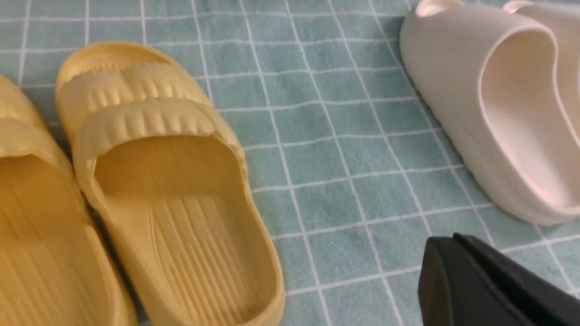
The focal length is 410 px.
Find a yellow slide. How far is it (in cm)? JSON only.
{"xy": [160, 161], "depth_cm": 28.7}
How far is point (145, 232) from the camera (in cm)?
25.6
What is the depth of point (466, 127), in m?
0.335
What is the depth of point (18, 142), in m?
0.225
